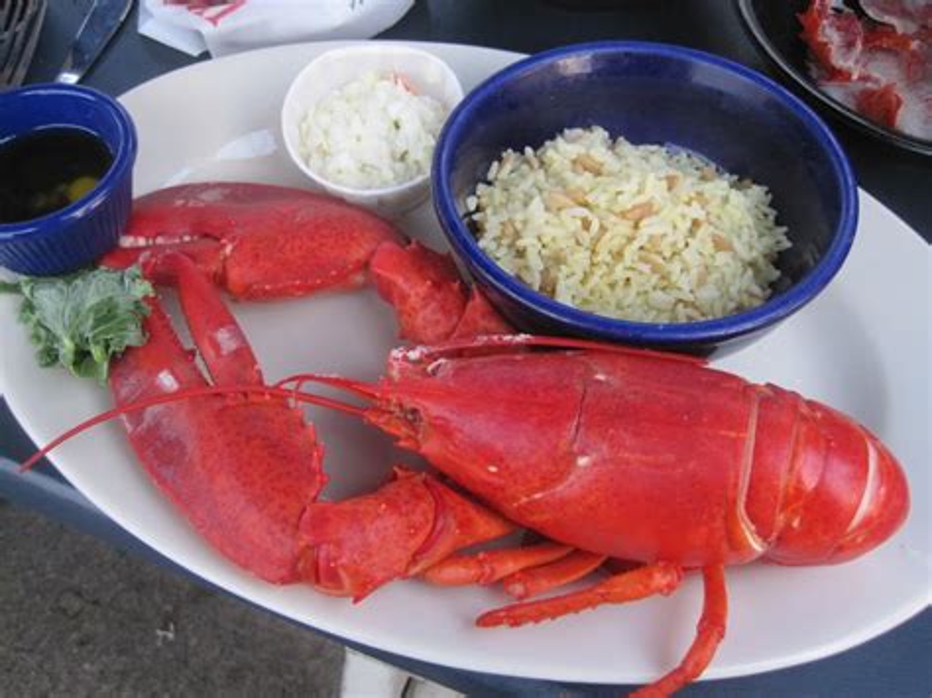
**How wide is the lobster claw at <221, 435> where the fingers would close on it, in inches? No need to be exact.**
2 in.

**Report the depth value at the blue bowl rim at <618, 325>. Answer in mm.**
443 mm.

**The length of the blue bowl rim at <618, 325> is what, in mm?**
129 mm.

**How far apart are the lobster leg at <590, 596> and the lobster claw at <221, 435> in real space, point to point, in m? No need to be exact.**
0.12 m.

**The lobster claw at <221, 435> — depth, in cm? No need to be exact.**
44 cm.

